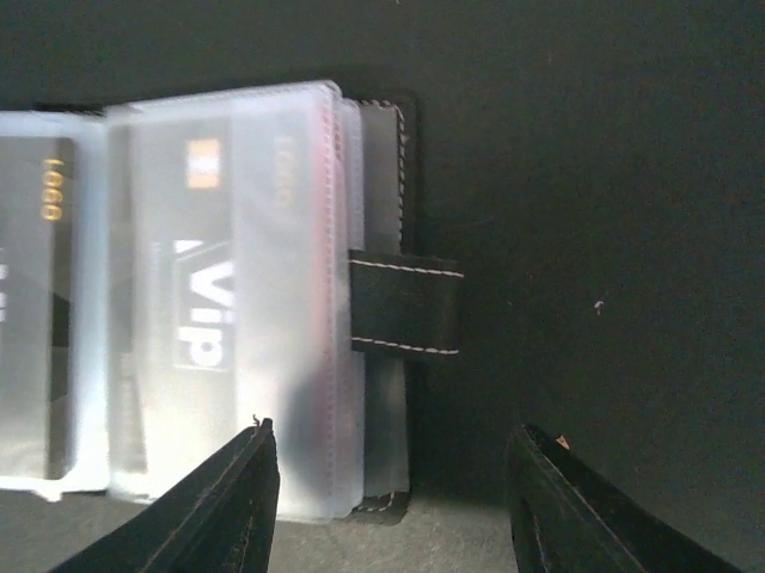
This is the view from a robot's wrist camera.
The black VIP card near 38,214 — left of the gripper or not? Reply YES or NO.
YES
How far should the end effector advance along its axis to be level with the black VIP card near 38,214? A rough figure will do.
Around 4 cm
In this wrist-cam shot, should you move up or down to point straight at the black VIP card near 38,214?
Up
